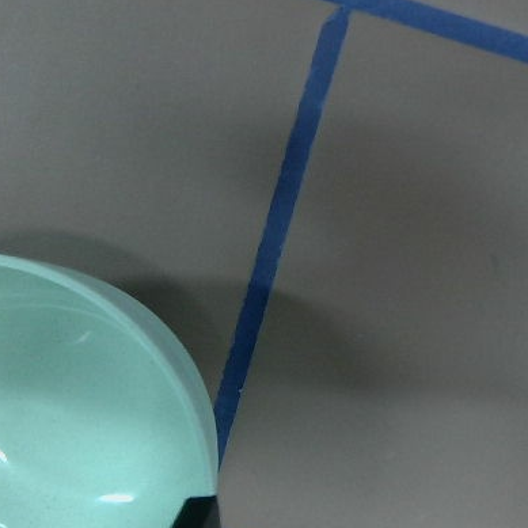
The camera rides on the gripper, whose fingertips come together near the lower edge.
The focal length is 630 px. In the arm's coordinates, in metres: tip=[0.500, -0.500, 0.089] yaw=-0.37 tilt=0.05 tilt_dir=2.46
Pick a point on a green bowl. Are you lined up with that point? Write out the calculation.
Green bowl: at (71, 435)
Going straight down, the gripper lands at: (402, 396)
Offset right in the image ≈ -0.136 m
Offset up in the image ≈ -0.013 m
Image right, in the arm's axes = (cos(yaw), sin(yaw)) = (cos(-0.37), sin(-0.37)) = (0.932, -0.362)
Image up, in the arm's axes = (-sin(yaw), cos(yaw)) = (0.362, 0.932)
Move = offset right × image right + offset up × image up = -0.136 × (0.932, -0.362) + (-0.013) × (0.362, 0.932) = (-0.131, 0.037) m
New position = tip + move = (0.500, -0.500) + (-0.131, 0.037) = (0.369, -0.463) m
Distance to move = √((-0.131)² + 0.037²) = 0.136 m
Lined up (within 0.02 m)? 0.136 ≥ 0.02, so no
